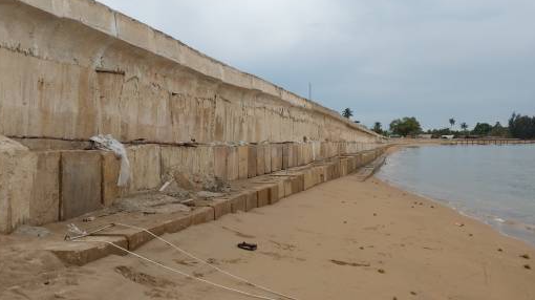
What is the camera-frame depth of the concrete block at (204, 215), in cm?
508.2
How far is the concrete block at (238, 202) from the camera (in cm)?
622.3
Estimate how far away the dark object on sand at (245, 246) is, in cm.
475.8
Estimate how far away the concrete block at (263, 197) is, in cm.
739.8
